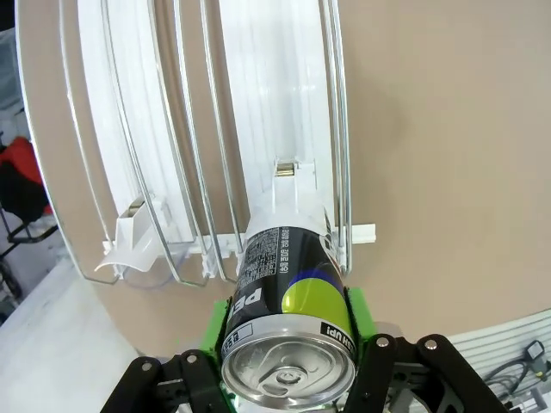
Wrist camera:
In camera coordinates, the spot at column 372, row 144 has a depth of 22cm.
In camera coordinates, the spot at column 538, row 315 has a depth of 48cm.
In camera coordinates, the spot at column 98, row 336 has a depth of 129cm.
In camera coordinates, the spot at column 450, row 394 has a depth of 8cm.
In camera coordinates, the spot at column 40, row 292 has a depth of 118cm.
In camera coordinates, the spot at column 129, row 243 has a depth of 20cm.
